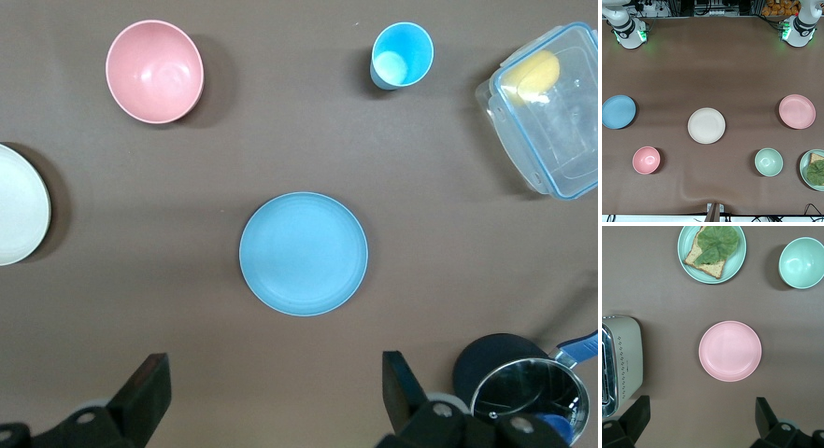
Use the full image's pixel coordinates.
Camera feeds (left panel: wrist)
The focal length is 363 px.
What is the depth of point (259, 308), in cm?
59.8
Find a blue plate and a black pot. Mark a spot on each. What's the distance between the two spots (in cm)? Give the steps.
Blue plate: at (303, 255), depth ≈ 57.8 cm
Black pot: at (522, 392), depth ≈ 57.2 cm
Offset in the image plane ≈ 41.3 cm
Depth offset = 57.8 - 57.2 = 0.6 cm
Straight-line distance = √(offset in the image plane² + depth offset²) = √(41.3² + 0.6²) = 41.3 cm
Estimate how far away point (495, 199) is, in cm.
55.7
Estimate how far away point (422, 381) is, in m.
0.612
